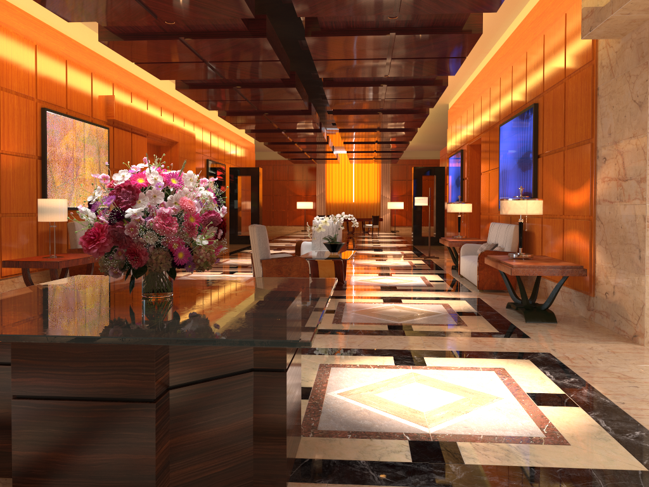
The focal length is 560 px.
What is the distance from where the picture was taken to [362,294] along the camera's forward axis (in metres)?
7.59

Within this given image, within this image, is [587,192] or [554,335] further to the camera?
[587,192]

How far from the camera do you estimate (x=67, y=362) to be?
195 centimetres

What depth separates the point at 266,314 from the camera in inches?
85.3

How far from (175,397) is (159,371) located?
0.18 meters

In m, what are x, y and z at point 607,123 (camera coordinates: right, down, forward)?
(2.76, -0.95, 5.49)

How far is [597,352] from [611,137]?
213 cm

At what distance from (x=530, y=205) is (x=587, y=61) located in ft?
5.26

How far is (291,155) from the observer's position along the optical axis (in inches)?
873

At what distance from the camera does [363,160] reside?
80.0 feet

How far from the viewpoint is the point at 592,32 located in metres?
5.02

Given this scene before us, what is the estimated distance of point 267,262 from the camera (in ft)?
21.1

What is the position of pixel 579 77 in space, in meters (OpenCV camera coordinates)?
(2.77, -1.55, 6.09)

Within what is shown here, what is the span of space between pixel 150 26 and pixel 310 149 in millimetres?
13501

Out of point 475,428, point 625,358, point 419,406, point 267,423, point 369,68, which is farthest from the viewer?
point 369,68

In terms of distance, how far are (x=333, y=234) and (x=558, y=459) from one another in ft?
24.1

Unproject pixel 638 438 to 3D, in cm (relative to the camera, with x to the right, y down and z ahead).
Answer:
(159, 110, 283)

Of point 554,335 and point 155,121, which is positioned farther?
point 155,121

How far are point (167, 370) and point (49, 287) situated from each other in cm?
122

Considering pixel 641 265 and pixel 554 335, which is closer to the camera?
pixel 641 265

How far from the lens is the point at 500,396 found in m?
3.48

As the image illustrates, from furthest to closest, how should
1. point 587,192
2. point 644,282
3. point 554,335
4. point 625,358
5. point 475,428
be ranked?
point 587,192 > point 554,335 > point 644,282 > point 625,358 > point 475,428

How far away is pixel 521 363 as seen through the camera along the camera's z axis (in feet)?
13.9
